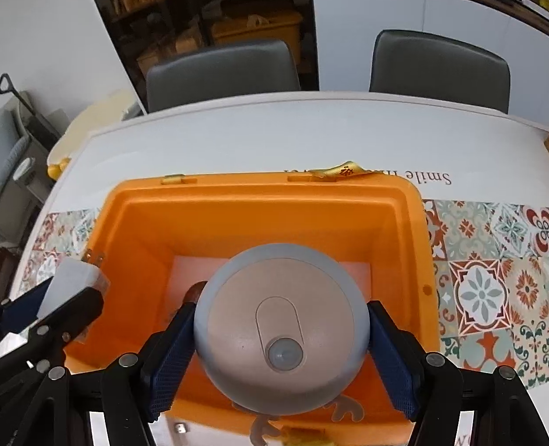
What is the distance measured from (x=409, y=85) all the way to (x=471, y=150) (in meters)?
0.216

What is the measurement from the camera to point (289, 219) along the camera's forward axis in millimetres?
248

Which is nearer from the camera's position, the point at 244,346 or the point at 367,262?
the point at 244,346

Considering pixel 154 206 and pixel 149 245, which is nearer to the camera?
pixel 154 206

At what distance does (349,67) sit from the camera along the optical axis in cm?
86.2

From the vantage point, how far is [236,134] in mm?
496

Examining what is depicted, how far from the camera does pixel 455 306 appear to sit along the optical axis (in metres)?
0.269

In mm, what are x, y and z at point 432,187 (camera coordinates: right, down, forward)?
(244, -58, 368)

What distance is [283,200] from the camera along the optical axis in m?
0.226

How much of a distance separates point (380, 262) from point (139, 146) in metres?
0.542

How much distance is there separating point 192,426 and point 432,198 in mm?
448

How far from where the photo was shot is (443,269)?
0.297 metres

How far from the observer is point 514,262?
275 millimetres

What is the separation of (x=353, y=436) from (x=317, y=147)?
1.358ft

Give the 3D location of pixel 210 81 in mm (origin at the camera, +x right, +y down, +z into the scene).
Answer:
(-152, -335, 564)

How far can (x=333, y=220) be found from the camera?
239 mm

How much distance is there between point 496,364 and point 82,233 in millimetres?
696

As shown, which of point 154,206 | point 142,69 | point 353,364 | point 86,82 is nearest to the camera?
point 353,364

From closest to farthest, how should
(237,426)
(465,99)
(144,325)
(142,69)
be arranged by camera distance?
(237,426) → (144,325) → (465,99) → (142,69)

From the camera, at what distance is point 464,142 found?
16.32 inches

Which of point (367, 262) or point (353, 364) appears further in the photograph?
point (367, 262)

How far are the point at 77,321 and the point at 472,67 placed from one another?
2.560 feet

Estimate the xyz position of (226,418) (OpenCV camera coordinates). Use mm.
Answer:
(-29, 115, 128)
